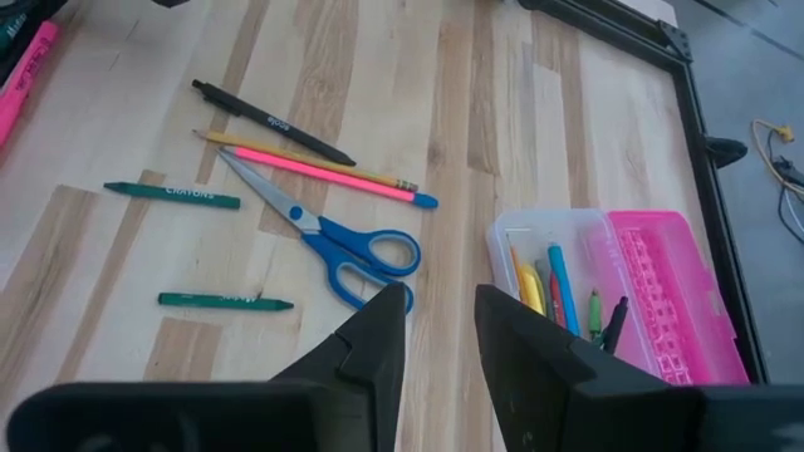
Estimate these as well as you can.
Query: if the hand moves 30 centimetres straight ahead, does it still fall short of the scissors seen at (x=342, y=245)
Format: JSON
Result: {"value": false}
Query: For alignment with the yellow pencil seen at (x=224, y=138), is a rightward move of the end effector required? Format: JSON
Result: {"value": false}
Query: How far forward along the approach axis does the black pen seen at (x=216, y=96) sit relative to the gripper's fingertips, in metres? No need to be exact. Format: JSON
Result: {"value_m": 0.25}
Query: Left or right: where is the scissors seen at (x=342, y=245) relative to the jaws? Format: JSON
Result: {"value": "left"}
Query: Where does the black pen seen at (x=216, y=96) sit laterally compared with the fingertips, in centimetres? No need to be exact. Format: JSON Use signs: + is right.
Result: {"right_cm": -16}
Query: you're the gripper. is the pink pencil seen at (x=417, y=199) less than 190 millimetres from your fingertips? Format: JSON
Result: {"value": false}
